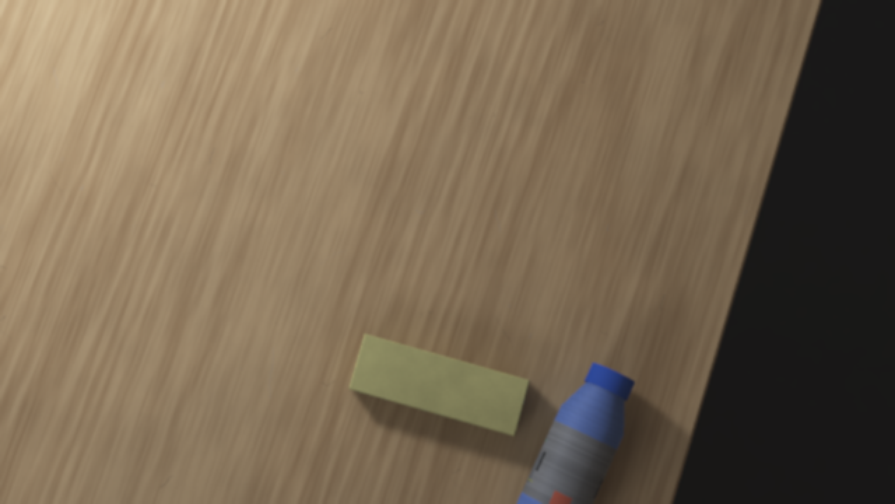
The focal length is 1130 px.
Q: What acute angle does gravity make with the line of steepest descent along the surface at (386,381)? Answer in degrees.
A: 90
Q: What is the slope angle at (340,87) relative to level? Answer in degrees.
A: 0
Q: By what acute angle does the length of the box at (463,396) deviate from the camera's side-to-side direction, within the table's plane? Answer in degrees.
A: 16
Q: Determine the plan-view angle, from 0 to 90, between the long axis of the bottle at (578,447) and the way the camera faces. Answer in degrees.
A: 30
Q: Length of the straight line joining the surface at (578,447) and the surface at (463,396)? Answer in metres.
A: 0.082
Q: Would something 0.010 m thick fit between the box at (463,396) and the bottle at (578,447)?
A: yes
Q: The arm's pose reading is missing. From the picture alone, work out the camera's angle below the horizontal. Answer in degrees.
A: 82
